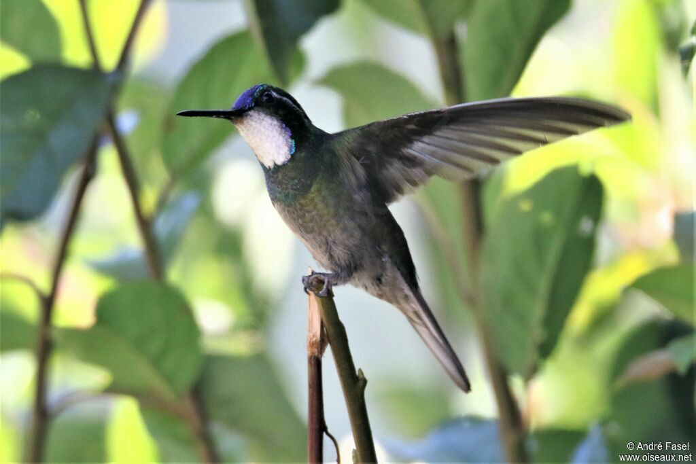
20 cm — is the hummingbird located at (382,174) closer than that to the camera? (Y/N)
N.
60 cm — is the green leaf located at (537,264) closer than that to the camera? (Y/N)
Y.
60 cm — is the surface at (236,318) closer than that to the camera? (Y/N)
Y.
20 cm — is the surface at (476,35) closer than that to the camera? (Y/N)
N.
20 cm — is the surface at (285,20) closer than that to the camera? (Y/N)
N.
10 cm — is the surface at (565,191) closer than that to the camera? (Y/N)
N.
